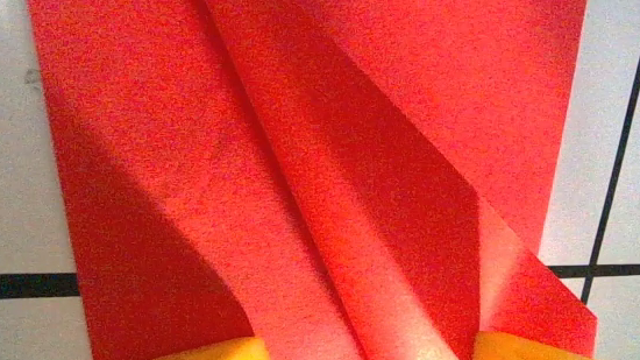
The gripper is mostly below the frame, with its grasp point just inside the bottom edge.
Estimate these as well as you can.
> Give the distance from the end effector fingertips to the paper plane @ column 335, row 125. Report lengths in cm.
4.8
